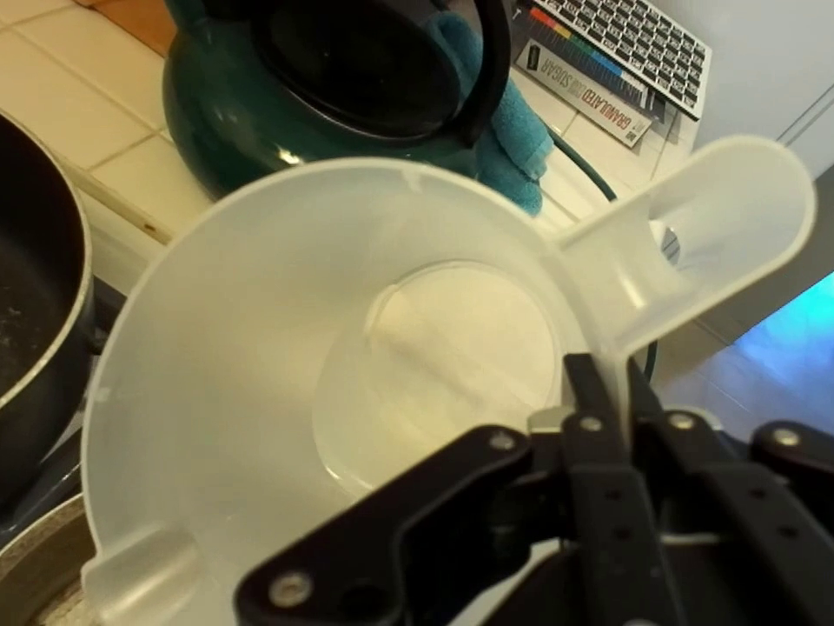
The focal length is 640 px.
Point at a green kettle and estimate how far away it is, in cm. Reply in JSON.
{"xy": [307, 81], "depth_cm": 37.4}
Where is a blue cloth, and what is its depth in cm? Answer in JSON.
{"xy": [515, 142], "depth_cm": 50.4}
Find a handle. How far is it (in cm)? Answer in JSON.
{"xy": [469, 123], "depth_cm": 42.9}
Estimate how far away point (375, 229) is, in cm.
18.6
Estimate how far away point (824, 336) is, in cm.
275.6
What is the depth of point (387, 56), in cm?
42.0
